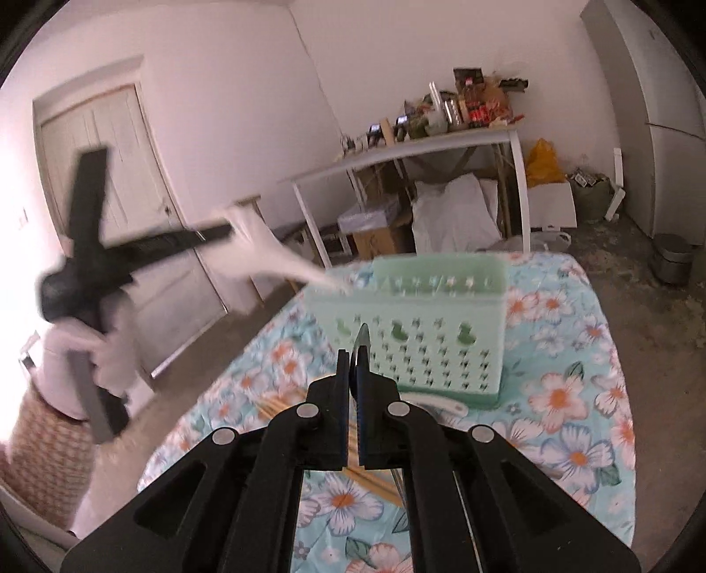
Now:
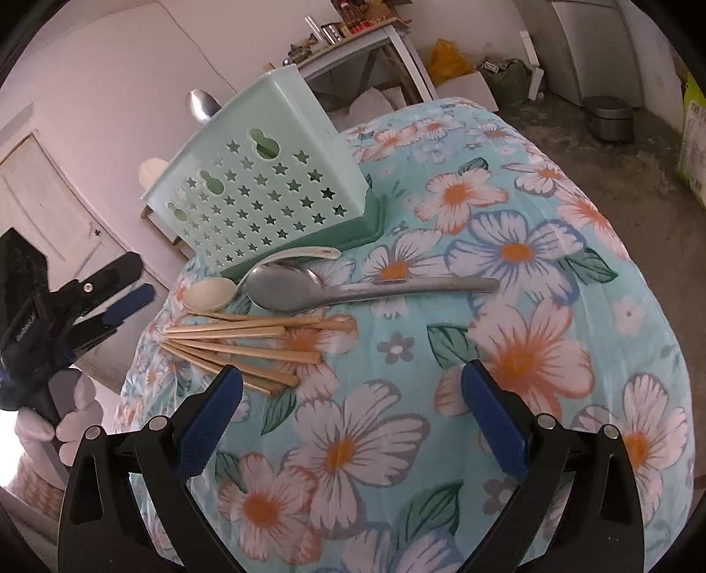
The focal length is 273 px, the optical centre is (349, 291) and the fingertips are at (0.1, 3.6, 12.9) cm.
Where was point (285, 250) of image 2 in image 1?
[428, 396]
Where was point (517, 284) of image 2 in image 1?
[571, 477]
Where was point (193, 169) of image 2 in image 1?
[387, 315]
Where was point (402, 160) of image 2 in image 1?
[526, 337]
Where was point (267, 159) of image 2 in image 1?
[460, 344]
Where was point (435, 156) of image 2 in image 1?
[551, 347]
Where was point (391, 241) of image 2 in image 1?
[509, 420]
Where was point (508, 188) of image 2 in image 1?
[590, 404]
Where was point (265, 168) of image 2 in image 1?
[453, 347]
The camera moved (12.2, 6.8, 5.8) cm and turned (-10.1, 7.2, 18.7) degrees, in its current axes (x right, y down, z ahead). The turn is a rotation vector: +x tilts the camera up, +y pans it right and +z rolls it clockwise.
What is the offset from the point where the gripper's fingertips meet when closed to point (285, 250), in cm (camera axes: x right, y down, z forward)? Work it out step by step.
Same point in image 1: (428, 396)
Lens distortion: too large to triangulate
Estimated depth ≈ 21.7 cm
Right of the camera ≈ -5.2 cm
Down from the camera ≈ -3.4 cm
Offset = (right, down, depth) − fingertips = (-5.2, -3.4, 21.7) − (0.1, 3.6, 12.9) = (-5.3, -7.0, 8.8) cm
Between the fingers? no
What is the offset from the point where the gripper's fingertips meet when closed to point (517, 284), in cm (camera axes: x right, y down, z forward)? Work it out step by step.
Same point in image 1: (571, 477)
Lens distortion: too large to triangulate
Estimated depth ≈ 11.2 cm
Right of the camera ≈ 8.0 cm
Down from the camera ≈ -0.4 cm
Offset = (right, down, depth) − fingertips = (8.0, -0.4, 11.2) − (0.1, 3.6, 12.9) = (7.9, -4.0, -1.7) cm
Between the fingers? no
